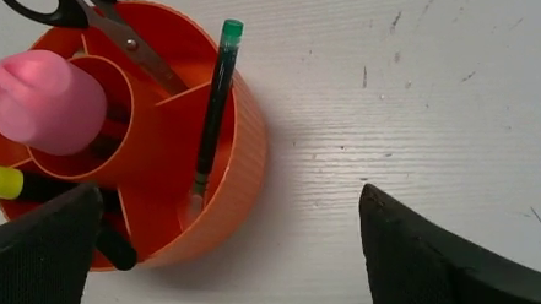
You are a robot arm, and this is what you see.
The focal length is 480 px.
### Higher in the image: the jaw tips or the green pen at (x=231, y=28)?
the green pen at (x=231, y=28)

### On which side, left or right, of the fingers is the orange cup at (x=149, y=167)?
left

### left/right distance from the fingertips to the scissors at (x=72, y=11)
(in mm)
left by 92 millimeters

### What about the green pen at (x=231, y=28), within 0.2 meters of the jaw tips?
yep

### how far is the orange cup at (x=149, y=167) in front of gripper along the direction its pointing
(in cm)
6.5 centimeters

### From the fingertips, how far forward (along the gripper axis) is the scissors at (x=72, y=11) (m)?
0.140 meters

